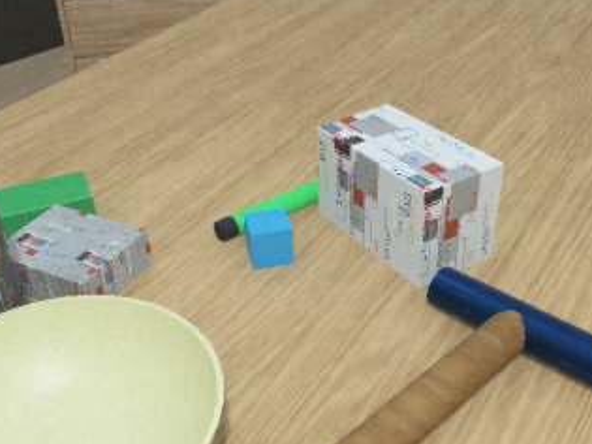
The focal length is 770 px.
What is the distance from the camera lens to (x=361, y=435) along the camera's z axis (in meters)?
0.371

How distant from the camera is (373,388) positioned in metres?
0.433

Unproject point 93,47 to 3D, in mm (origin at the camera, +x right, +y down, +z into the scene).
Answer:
(-444, -381, 1669)

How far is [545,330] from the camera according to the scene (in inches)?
17.10

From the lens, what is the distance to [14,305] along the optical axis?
437mm

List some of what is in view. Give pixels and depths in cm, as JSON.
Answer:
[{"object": "bowl", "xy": [47, 431], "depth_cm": 40.5}, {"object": "block", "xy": [269, 237], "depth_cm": 52.2}]

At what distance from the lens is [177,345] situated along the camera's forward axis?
412 mm

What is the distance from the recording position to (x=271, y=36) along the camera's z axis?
36.93 inches

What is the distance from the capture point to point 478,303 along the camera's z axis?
0.459 meters

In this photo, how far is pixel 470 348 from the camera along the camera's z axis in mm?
422

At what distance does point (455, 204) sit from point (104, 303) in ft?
0.737

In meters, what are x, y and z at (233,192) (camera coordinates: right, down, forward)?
(-0.051, -0.024, 0.624)
